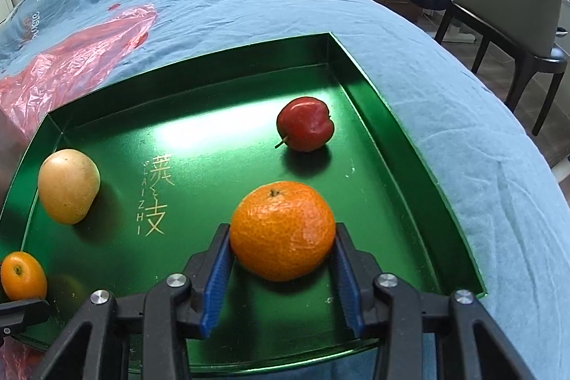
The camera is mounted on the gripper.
distance from the bumpy mandarin seen at (283, 232) to the yellow pear-like fruit seen at (68, 186) is roughly 13.8 cm
The width of the small red apple seen at (305, 124) is 3.1 cm.
Taking depth into account, the green tray seen at (364, 118) and the small red apple seen at (305, 124) are 5.0 cm apart.
